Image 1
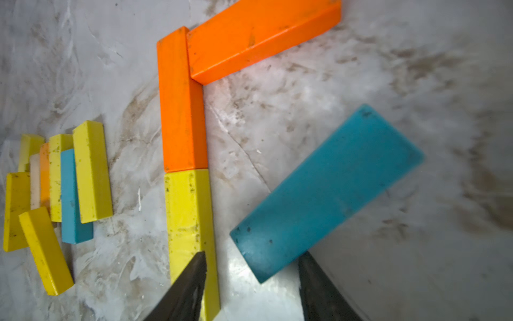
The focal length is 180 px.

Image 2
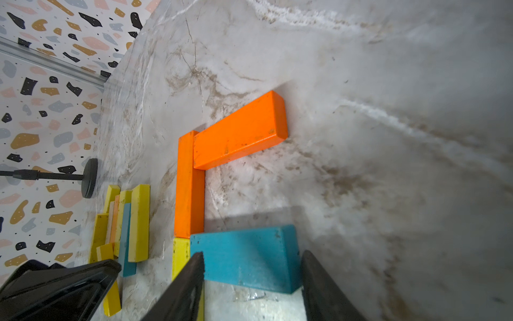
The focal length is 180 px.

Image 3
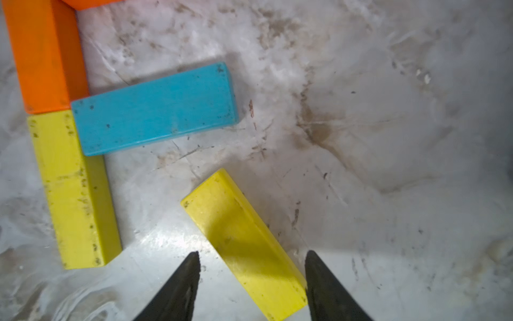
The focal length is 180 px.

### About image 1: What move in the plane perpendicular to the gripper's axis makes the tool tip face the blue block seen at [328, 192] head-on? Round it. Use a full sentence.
In the plane perpendicular to the gripper's axis, the tool must move to align with the blue block seen at [328, 192] by 3 centimetres right and 4 centimetres up.

